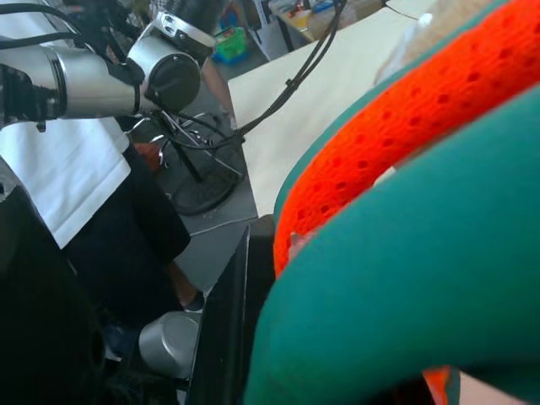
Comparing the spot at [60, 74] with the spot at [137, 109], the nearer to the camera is the spot at [60, 74].
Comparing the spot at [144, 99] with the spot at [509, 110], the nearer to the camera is the spot at [509, 110].
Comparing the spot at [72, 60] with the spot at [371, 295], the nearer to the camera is the spot at [371, 295].
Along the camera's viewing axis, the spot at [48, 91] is 28.2 centimetres out.
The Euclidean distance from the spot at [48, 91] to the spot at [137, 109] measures 7.9 centimetres.
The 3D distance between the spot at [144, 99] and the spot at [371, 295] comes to 34.0 centimetres.
